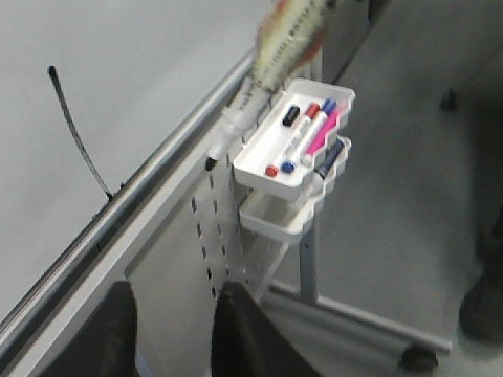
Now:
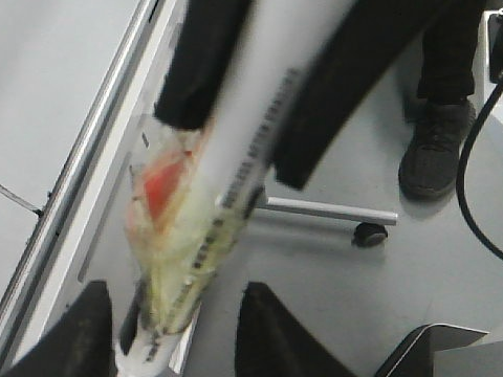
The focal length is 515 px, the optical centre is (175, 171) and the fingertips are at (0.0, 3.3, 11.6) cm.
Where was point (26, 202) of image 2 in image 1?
[103, 182]
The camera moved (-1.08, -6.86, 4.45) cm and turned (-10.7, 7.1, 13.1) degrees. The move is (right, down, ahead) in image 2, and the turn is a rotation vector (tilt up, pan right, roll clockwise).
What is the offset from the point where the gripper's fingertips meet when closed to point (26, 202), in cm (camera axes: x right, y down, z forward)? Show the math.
Same point in image 1: (103, 182)
Lens distortion: small
With the camera's turn undone = (103, 182) rotated by (10.7, -7.1, -13.1) degrees = (29, 109)
Parallax in y = 109 - 202 = -93 px
Pixels from centre = 109 - 171 = -62 px
Depth = (focal length * move down - pixels from centre * move ahead) / parallax = (515 * (-6.86) - (-62) * 4.45) / (-93) = (-3532.9 - (-275.9)) / (-93) = -3257 / (-93) = 35.0 cm
Right of the camera = (x - centre x) * depth / focal length = (26 - 175) * 35.0 / 515 = -10.1 cm
Down from the camera = (y - centre y) * depth / focal length = (202 - 171) * 35.0 / 515 = 2.1 cm
From the fingertips = (right, down, depth) - fingertips = (-10.1, 2.1, 35.0) - (0.0, 3.3, 11.6) = (-10.1, -1.2, 23.4) cm
Is that point where the fingertips would close? no
